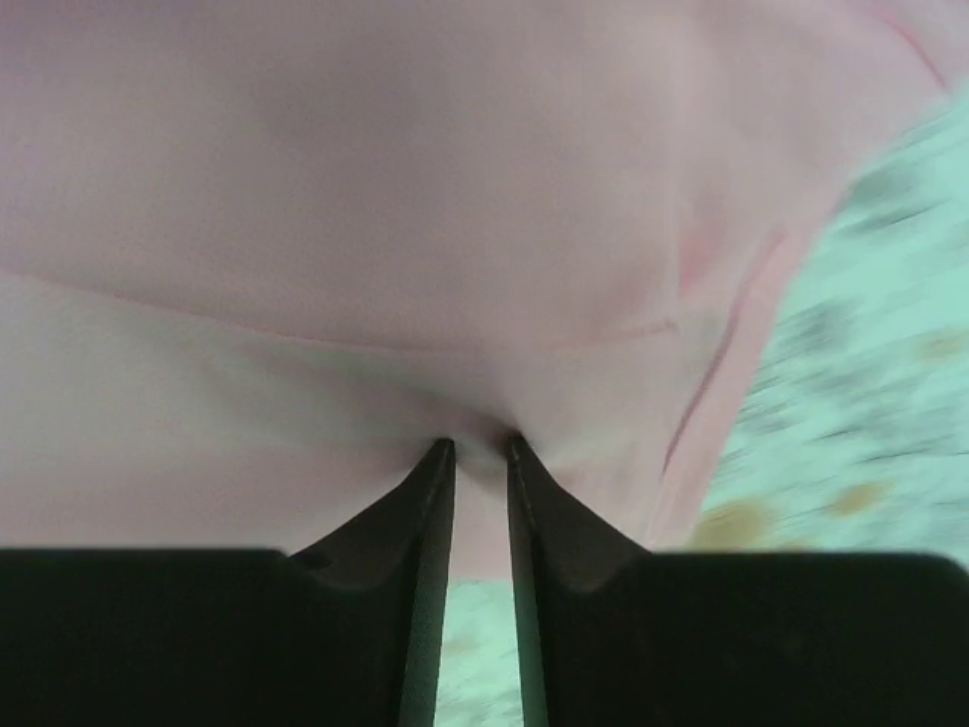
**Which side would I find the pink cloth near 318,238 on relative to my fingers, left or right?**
Going by the photo, left.

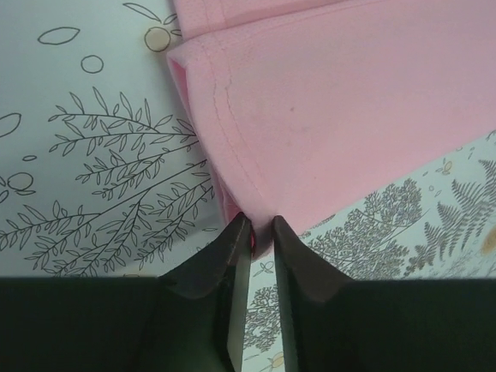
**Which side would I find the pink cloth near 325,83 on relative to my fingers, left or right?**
Going by the photo, right.

